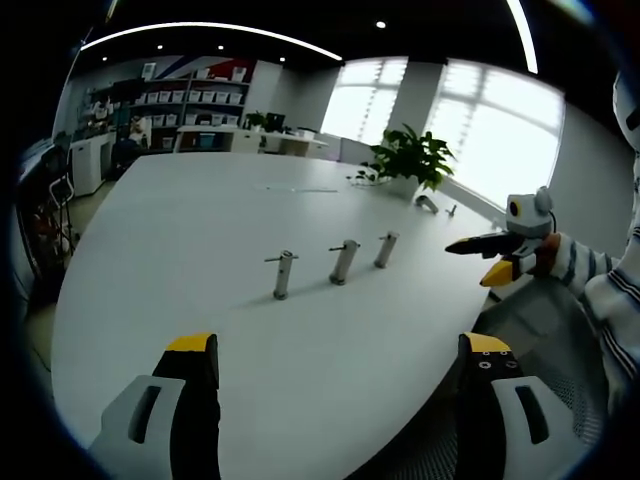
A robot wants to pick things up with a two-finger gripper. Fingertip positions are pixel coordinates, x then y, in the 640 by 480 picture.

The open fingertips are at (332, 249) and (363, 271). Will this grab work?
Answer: Yes

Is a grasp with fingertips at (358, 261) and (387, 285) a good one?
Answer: No

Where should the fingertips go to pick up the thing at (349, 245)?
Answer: [[313, 258], [365, 263]]

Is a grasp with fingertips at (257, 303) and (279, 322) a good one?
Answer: No

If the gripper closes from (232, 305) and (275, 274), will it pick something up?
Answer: No

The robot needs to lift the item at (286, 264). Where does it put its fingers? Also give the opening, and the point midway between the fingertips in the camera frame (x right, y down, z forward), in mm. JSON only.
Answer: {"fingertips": [[274, 266], [295, 285]], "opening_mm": 38, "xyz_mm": [-57, 35, 236]}

